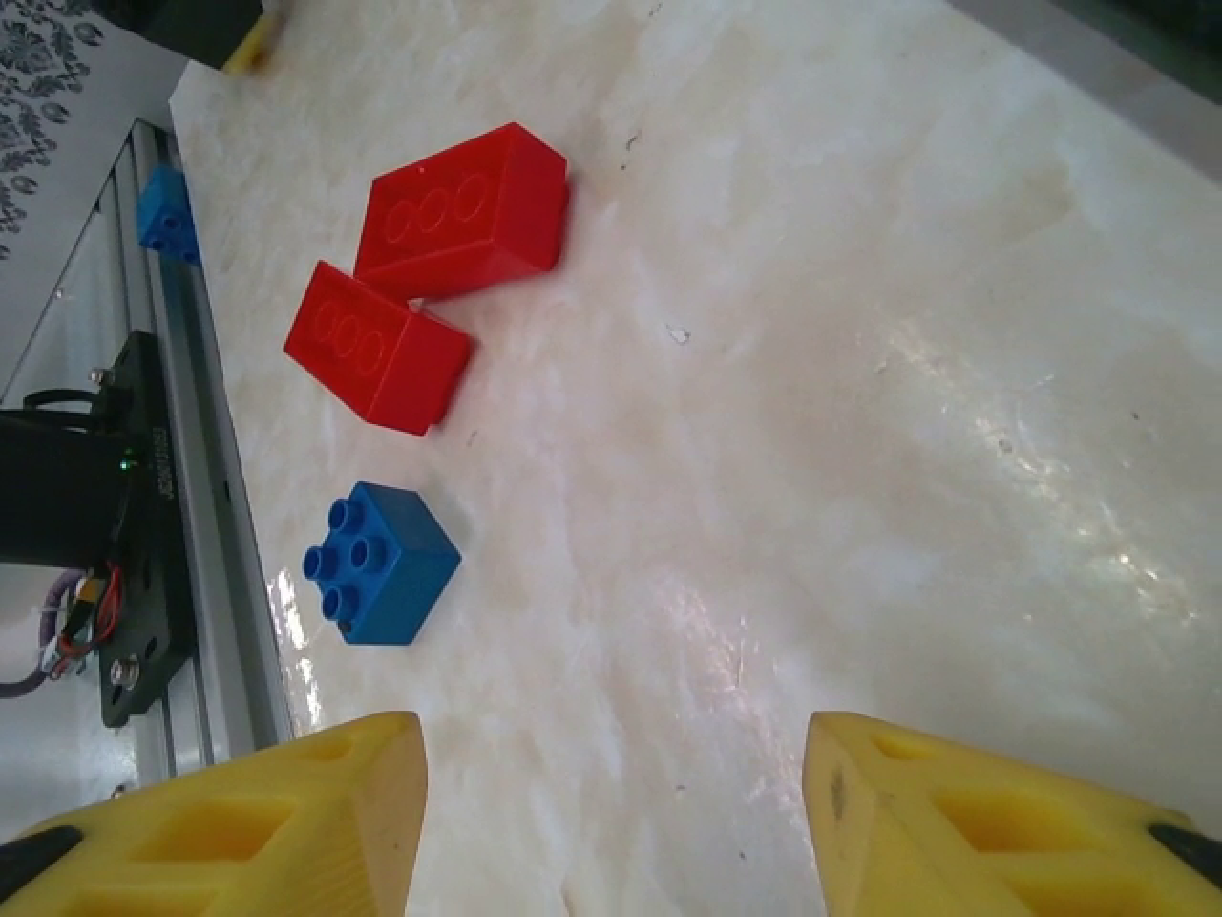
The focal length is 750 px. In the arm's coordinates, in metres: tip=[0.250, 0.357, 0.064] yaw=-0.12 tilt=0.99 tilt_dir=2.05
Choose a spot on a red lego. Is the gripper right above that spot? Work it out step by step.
Red lego: at (468, 218)
Going straight down, the gripper lands at: (805, 736)
Offset right in the image ≈ -0.068 m
Offset up in the image ≈ 0.123 m
Image right, in the arm's axes = (cos(yaw), sin(yaw)) = (cos(-0.12), sin(-0.12)) = (0.993, -0.120)
Image up, in the arm's axes = (-sin(yaw), cos(yaw)) = (0.120, 0.993)
Move = offset right · image right + offset up · image up = -0.068 · (0.993, -0.120) + 0.123 · (0.120, 0.993) = (-0.053, 0.130) m
New position = tip + move = (0.250, 0.357) + (-0.053, 0.130) = (0.197, 0.487) m
Distance to move = √((-0.053)² + 0.130²) = 0.140 m
Lined up (within 0.02 m)? 0.140 ≥ 0.02, so no
